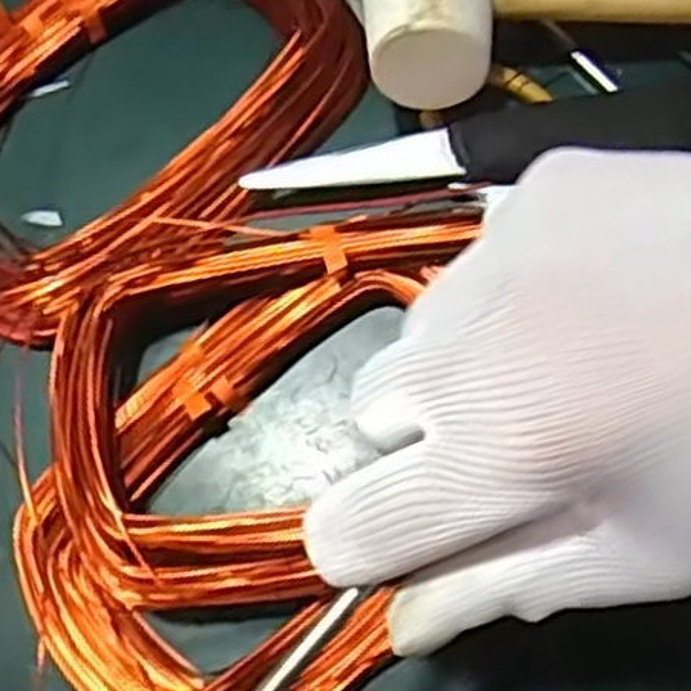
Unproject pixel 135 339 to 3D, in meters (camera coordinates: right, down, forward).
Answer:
(-0.074, -0.003, 0.370)

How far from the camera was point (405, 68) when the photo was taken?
1.084 feet

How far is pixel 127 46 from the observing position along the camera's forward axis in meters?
0.397

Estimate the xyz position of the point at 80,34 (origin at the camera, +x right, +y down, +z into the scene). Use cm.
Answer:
(-9.9, -11.8, 39.0)

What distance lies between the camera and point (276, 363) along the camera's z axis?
1.142ft

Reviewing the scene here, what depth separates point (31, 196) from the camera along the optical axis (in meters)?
0.382

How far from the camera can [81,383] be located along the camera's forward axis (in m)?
0.333

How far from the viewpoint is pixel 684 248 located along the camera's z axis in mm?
203

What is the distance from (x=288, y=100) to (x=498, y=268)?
0.572ft

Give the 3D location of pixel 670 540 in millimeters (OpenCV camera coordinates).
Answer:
(64, 38, 196)

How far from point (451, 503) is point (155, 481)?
0.172 meters

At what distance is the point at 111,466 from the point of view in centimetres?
33.5

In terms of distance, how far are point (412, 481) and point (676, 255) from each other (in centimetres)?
7.1

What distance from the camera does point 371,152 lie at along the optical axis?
0.356 m

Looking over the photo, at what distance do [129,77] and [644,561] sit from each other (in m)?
0.282

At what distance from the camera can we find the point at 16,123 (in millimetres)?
390
